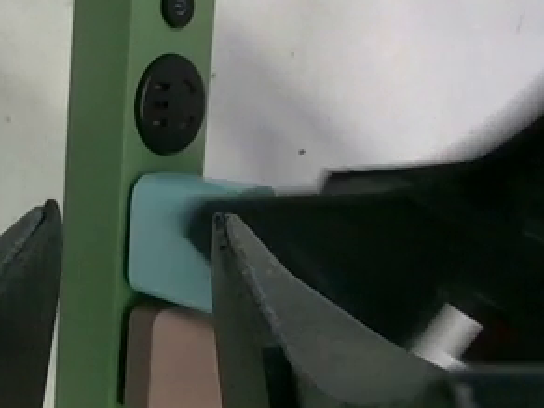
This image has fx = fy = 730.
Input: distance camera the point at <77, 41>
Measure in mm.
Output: 250
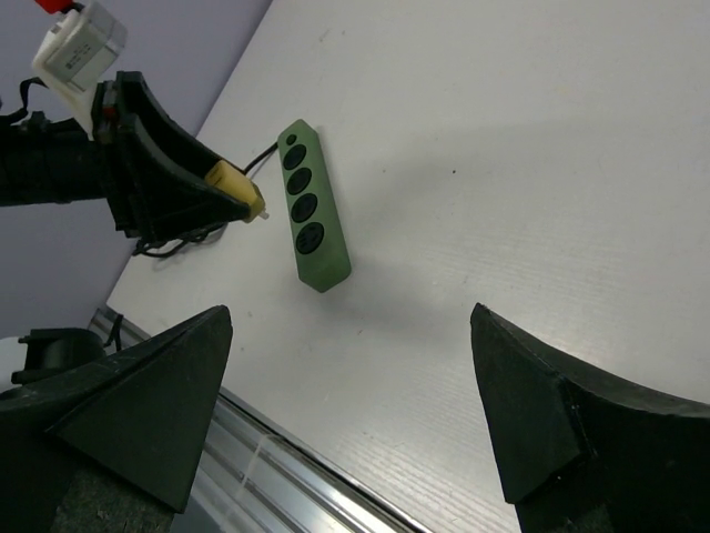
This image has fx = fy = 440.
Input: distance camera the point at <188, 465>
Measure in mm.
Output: 114
